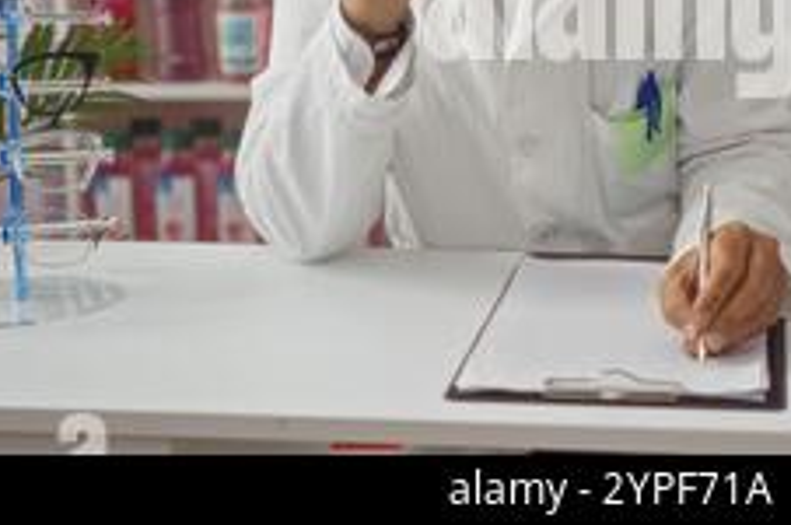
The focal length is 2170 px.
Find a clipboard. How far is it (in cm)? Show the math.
Location: (621, 376)
Endpoints: (467, 355), (785, 383)
Size in the image = √((785 − 467)² + (383 − 355)²) = 319 px
Real size ≈ 21.5 cm
Depth = focal length × real size / size in the image = 2170 × 21.5 / 319 = 146.3 cm
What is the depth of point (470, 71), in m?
1.888
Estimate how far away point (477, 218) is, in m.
1.903
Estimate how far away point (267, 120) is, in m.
1.754
